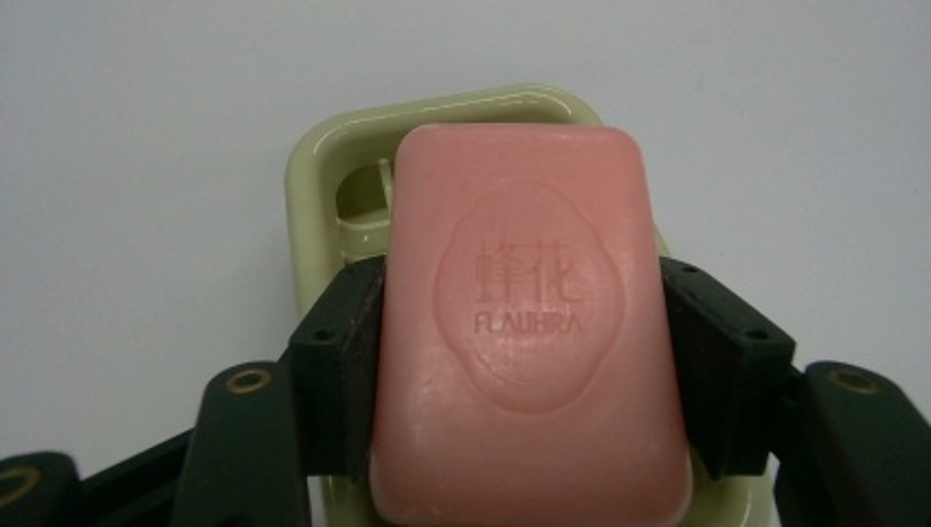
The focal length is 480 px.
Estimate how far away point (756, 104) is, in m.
0.177
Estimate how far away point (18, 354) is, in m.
0.128
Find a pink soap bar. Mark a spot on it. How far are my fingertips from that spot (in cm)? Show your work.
Where the fingertips would meet: at (506, 295), depth: about 11.4 cm
Pink soap bar: at (532, 433), depth: about 7.3 cm
Ahead = object depth - fingertip depth = 7.3 - 11.4 = -4.1 cm
Right of the fingertips: about 0.1 cm
Down from the fingertips: about 1.9 cm
Total distance = sqrt(ahead^2 + right^2 + down^2) = sqrt((-4.1)^2 + 0.1^2 + 1.9^2) = 4.5 cm
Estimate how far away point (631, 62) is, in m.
0.184
